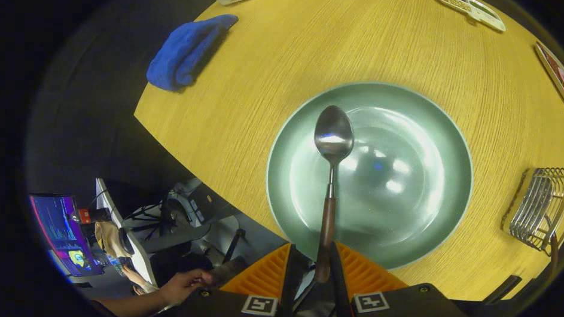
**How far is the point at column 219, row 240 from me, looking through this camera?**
1195 millimetres

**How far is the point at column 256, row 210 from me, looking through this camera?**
234 millimetres

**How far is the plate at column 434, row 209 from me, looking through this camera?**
144 millimetres

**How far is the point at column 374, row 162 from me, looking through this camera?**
177 millimetres

